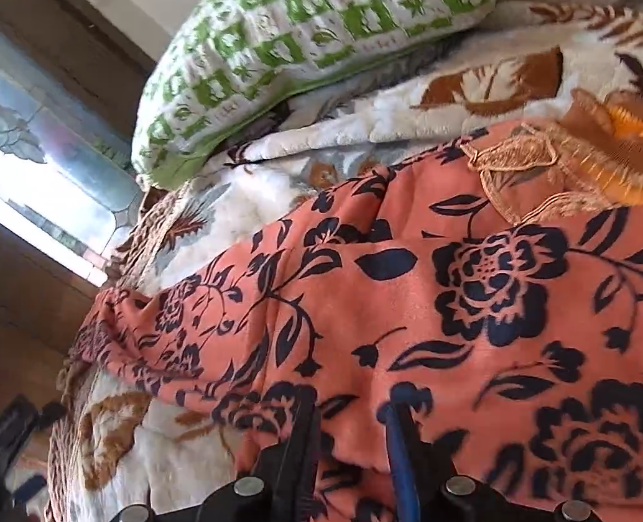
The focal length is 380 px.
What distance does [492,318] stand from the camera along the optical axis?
0.155m

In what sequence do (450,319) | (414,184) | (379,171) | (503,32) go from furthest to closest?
(503,32) > (379,171) > (414,184) > (450,319)

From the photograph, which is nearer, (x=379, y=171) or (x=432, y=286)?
(x=432, y=286)

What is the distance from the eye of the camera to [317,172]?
1.105 feet

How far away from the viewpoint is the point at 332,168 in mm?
324

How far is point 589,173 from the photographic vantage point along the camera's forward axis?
16.3cm

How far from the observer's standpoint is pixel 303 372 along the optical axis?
0.599 feet

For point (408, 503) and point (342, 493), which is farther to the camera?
point (342, 493)

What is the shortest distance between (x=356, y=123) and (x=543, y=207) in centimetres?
17.7

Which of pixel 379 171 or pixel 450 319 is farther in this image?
pixel 379 171

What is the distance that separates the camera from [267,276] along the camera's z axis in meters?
0.233

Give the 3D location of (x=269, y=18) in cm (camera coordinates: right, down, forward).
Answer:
(-5.5, -24.5, 32.5)

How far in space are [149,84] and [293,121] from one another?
0.813 ft

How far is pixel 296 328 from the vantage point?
200 mm

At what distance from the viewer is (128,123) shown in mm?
875

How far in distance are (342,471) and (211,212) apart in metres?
0.349

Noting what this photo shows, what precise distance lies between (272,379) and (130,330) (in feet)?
0.805

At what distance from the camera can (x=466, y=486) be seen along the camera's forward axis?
0.068 m

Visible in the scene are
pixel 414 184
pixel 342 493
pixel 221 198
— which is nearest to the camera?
pixel 342 493

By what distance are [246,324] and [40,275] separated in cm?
75.4

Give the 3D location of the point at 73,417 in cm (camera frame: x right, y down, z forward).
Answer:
(-33.0, 18.9, 39.1)

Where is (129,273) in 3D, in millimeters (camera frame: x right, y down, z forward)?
(-283, 11, 511)

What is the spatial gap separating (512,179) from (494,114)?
71mm
